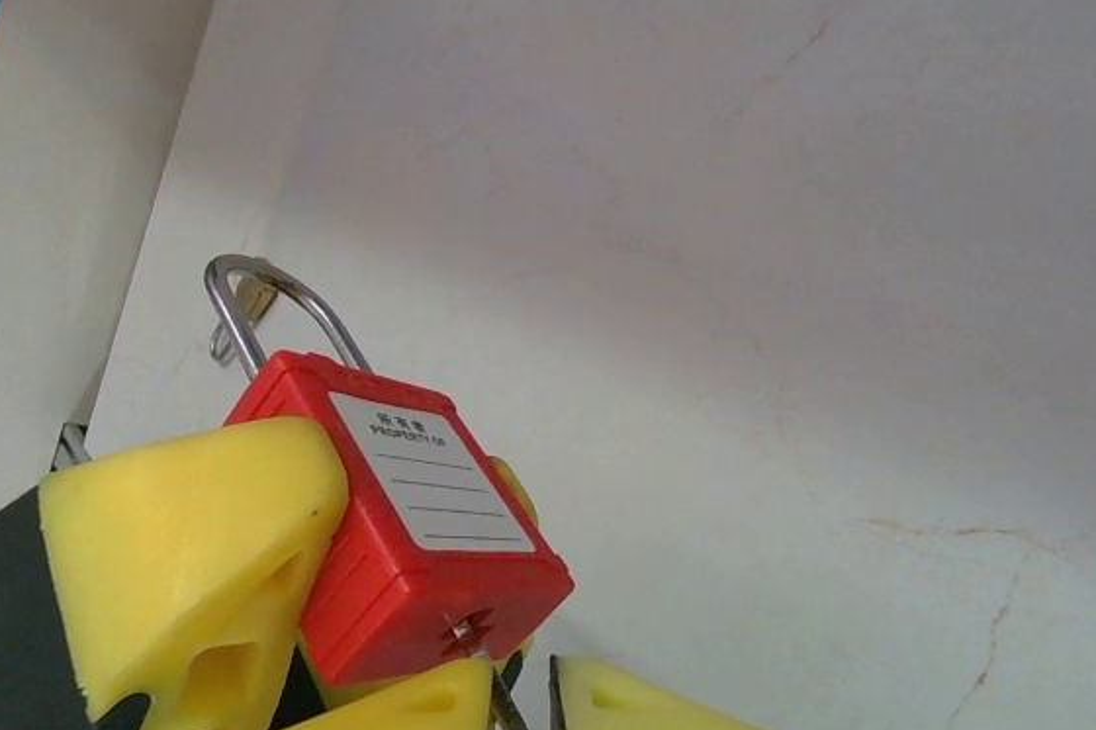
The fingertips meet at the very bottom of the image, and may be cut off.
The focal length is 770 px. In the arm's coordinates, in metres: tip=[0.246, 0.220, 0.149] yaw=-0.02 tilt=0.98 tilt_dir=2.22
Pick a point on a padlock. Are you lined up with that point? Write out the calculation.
Padlock: pixel (415, 521)
Going straight down, the gripper lands at: (900, 655)
Gap right in the picture ~ -0.010 m
Gap up in the picture ~ 0.021 m
Picture right, in the arm's axes = (cos(yaw), sin(yaw)) = (cos(-0.02), sin(-0.02)) = (1.000, -0.020)
Picture up, in the arm's axes = (-sin(yaw), cos(yaw)) = (0.020, 1.000)
Move = gap right * picture right + gap up * picture up = -0.010 * (1.000, -0.020) + 0.021 * (0.020, 1.000) = (-0.010, 0.021) m
Target = tip + move = (0.246, 0.220) + (-0.010, 0.021) = (0.236, 0.241) m
Length of the move = sqrt((-0.010)**2 + 0.021**2) = 0.023 m
Lined up (within 0.02 m)? 0.023 >= 0.02, so no
